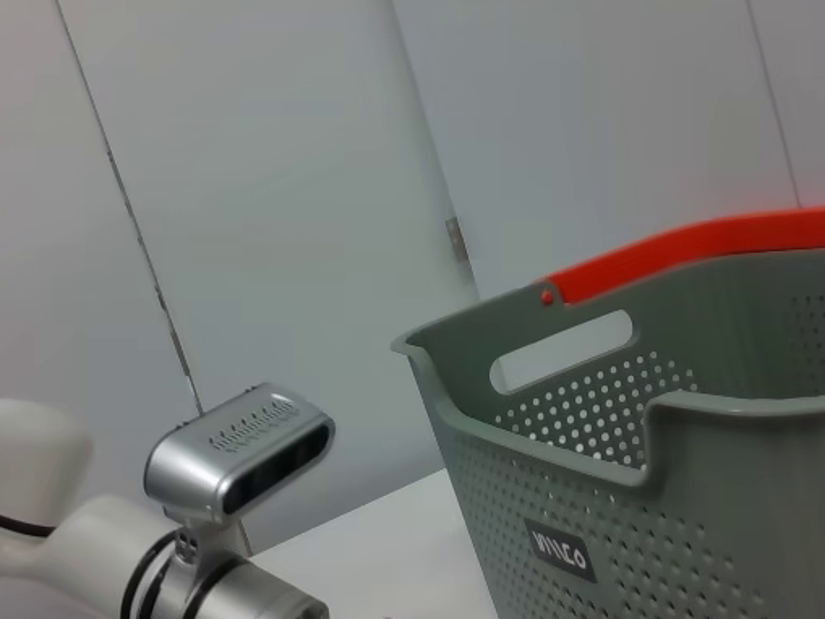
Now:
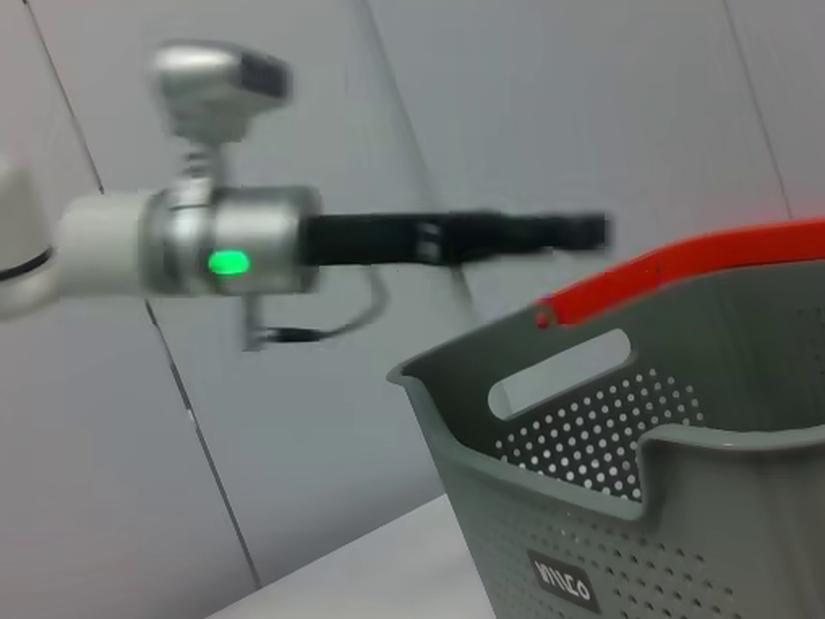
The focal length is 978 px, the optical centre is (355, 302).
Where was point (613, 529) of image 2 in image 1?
[613, 497]
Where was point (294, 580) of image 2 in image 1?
[286, 549]
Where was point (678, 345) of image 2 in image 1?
[680, 328]
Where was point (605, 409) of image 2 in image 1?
[605, 389]
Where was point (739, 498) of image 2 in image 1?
[744, 466]
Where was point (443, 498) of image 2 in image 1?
[443, 470]
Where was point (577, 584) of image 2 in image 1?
[574, 553]
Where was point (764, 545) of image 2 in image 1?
[766, 513]
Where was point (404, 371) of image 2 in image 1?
[408, 341]
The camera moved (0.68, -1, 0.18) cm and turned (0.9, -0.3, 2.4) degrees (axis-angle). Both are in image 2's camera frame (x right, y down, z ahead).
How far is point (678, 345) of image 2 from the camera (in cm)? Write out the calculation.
Same point in image 1: (680, 328)
Lens distortion: small
Corrected for the turn = (680, 328) rotated by (-0.9, 0.3, -2.4) degrees = (687, 330)
Disparity in y = 330 − 345 = -15 px
Pixels from centre = 330 − 302 = 28 px
Depth = (focal length × move down − pixels from centre × move ahead) / disparity = (978 × (-1) − 28 × 0.18) / (-15) = (-978 − 5.04) / (-15) = -983.04 / (-15) = 65.5 cm
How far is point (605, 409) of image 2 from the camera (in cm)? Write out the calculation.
Same point in image 1: (605, 389)
Lens distortion: small
Corrected for the turn = (605, 389) rotated by (-0.9, 0.3, -2.4) degrees = (615, 394)
Disparity in y = 394 − 409 = -15 px
Pixels from centre = 394 − 302 = 92 px
Depth = (focal length × move down − pixels from centre × move ahead) / disparity = (978 × (-1) − 92 × 0.18) / (-15) = (-978 − 16.56) / (-15) = -994.56 / (-15) = 66.3 cm
